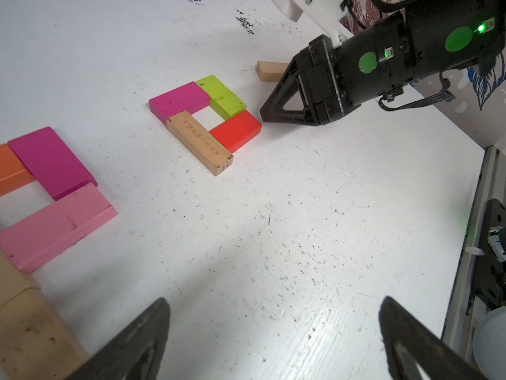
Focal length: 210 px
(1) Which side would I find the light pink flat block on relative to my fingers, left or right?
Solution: left
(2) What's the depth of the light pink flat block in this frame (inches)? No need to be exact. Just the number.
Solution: 6
